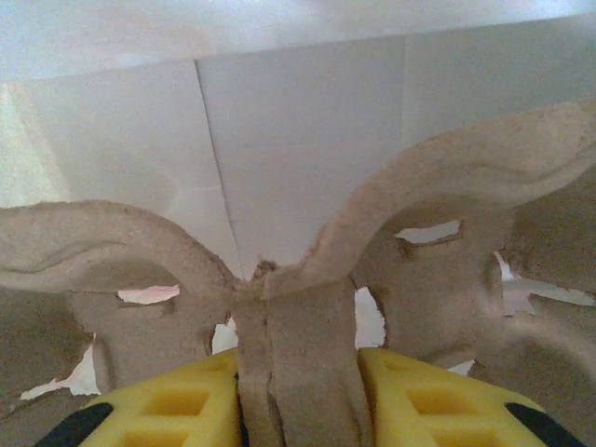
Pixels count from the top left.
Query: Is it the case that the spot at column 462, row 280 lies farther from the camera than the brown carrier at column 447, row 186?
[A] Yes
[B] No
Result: [A] Yes
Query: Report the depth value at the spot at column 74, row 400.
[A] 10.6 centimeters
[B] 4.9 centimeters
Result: [A] 10.6 centimeters
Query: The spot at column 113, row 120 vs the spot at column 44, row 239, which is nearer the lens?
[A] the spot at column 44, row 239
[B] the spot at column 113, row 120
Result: [A] the spot at column 44, row 239
